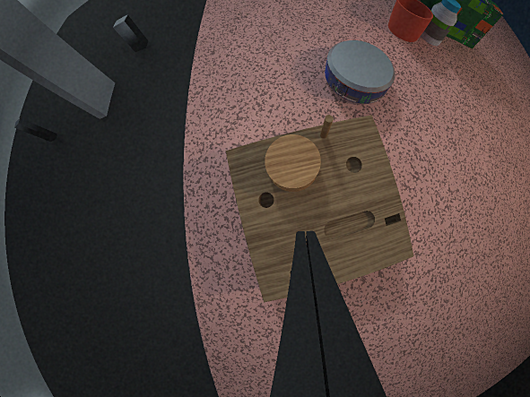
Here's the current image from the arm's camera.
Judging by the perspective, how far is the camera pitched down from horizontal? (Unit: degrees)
80°
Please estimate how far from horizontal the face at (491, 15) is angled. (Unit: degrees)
90°
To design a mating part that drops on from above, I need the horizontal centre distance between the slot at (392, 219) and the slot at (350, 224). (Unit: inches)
1.6 inches
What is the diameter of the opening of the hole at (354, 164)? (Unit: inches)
0.6 inches
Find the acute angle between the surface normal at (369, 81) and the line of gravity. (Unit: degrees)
0°
